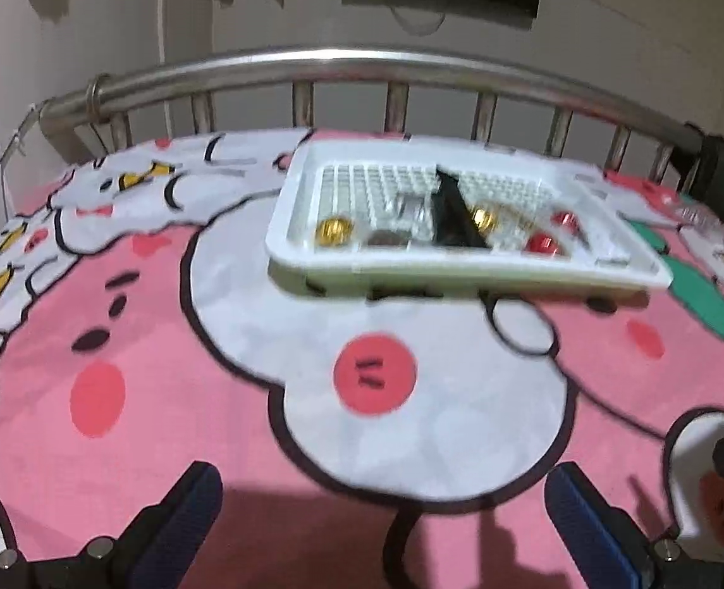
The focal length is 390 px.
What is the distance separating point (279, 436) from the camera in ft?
0.559

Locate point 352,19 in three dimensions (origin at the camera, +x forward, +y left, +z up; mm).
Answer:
(1233, 52, 1075)

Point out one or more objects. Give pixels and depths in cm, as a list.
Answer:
- white slotted tray [287, 246]: 23.3 cm
- black packet [453, 210]: 29.7 cm

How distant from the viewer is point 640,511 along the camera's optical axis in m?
0.135

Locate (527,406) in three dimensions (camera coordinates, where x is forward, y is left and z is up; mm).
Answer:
(188, -88, -58)

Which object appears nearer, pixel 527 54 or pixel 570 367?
pixel 570 367

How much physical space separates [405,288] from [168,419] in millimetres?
166

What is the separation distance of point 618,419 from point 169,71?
621mm

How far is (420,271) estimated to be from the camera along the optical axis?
0.734 ft

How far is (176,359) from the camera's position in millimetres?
197

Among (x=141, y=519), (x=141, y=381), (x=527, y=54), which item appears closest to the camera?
(x=141, y=519)

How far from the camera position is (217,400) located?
18.2 cm

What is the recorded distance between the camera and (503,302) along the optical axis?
0.256 m

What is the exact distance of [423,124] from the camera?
4.894ft

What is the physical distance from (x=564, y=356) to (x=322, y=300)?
0.517 feet

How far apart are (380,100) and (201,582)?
1.586 meters

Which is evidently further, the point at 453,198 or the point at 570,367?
the point at 453,198

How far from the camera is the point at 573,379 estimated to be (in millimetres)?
204
